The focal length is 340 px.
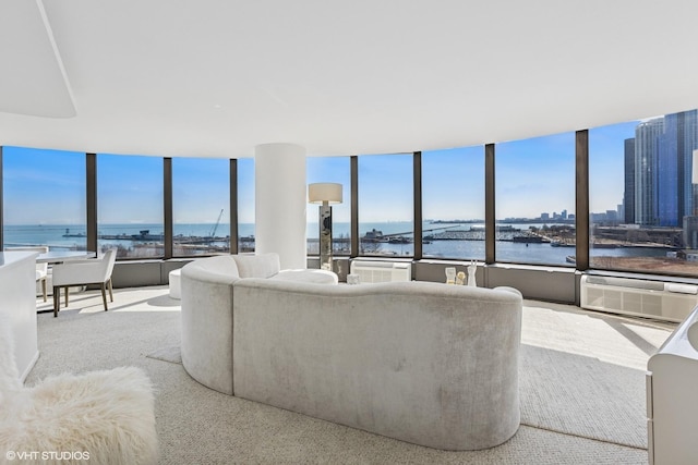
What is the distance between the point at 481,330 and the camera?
167 cm

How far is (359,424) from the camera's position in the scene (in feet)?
6.24

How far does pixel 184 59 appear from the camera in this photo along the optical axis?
2.80 meters

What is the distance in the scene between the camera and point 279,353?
2.06 metres

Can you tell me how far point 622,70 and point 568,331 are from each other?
8.35 feet

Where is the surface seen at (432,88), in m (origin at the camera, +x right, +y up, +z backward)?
(0.82, 1.42, -3.40)

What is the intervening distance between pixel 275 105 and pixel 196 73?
96cm

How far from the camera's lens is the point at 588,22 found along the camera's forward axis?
2.30 metres

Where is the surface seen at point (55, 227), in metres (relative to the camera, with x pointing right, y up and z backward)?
(-5.37, 0.10, -6.30)

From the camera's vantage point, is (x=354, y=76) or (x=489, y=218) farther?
(x=489, y=218)

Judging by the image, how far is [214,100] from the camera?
3.70 m

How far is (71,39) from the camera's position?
8.07 ft

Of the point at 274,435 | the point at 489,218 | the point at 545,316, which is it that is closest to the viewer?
the point at 274,435

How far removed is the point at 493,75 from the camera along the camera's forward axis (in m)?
3.10

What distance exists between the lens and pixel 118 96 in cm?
355

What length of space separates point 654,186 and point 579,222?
36.8 inches

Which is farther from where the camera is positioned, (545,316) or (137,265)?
(137,265)

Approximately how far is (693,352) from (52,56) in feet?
12.6

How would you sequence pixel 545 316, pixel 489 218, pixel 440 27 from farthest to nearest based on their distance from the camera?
pixel 489 218 > pixel 545 316 > pixel 440 27

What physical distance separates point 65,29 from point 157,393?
100 inches

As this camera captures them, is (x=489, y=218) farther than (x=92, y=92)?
Yes

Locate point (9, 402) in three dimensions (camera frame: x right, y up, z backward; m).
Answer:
(-1.20, -0.60, -1.21)

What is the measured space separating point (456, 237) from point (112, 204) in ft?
21.5
